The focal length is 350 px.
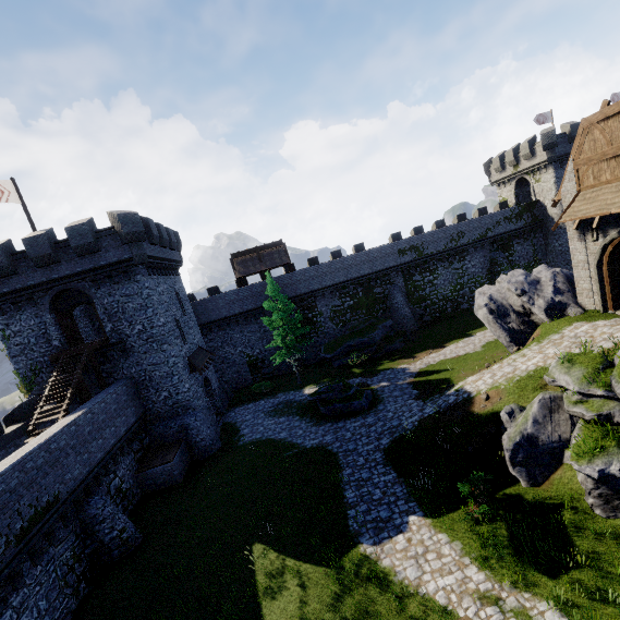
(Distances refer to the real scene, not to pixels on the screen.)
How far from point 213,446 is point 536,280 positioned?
77.4ft

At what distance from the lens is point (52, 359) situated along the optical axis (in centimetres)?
2186

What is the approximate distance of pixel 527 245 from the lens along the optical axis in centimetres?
4192

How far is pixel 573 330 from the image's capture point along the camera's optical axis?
54.2 feet

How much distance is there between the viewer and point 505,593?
9443mm

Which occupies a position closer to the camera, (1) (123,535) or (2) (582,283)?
(1) (123,535)

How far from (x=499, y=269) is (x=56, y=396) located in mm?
43105

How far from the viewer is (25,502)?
504 inches

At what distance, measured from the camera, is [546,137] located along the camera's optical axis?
3717 cm

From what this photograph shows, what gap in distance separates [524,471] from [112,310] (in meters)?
24.7

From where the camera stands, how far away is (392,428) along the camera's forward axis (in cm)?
1900

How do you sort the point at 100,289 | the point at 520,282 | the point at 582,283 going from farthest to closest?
the point at 100,289, the point at 520,282, the point at 582,283

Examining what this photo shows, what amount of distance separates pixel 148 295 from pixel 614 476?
2518cm

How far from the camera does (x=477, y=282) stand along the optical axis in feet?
136

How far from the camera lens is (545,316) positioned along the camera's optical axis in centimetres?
1877

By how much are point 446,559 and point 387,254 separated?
32.2 m

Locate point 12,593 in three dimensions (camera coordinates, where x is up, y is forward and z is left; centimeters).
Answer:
(-957, 1171, 1001)

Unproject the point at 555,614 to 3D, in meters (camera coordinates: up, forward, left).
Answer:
(-7.92, 8.54, -6.38)

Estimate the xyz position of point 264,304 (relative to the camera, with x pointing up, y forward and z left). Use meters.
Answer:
(0.41, 31.09, 4.02)

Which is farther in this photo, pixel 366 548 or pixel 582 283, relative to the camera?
pixel 582 283

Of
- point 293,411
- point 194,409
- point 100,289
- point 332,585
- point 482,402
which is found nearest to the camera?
point 332,585

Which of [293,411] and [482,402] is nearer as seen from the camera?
[482,402]

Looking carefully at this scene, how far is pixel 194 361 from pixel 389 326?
20.1 m
